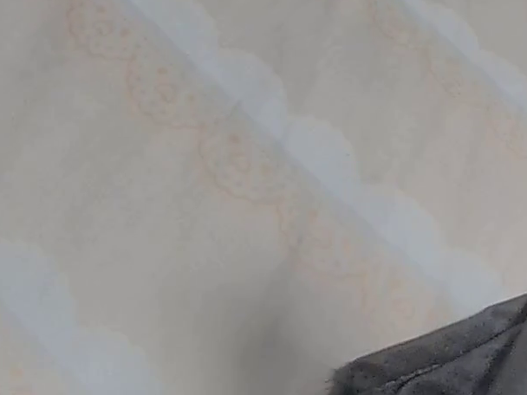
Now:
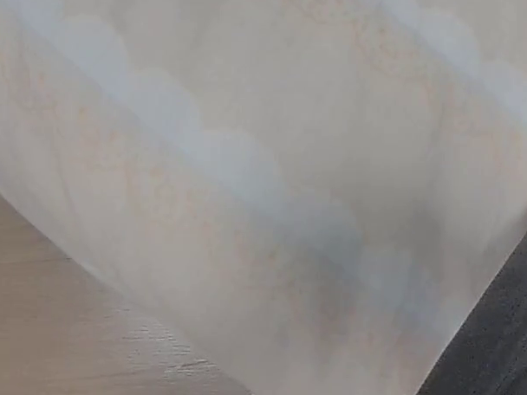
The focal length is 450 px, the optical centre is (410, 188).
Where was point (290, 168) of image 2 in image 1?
[87, 299]
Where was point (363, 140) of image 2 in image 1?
[184, 274]
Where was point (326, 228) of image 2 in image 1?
[122, 381]
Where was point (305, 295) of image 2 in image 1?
out of view
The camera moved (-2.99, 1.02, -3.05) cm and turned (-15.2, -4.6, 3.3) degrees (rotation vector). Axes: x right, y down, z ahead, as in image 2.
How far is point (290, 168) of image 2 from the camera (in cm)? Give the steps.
In image 1: (87, 299)
Lens distortion: too large to triangulate
Depth by eye ≈ 12.6 cm
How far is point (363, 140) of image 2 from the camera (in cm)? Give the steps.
In image 1: (184, 274)
Lens distortion: too large to triangulate
Depth by eye ≈ 13.4 cm
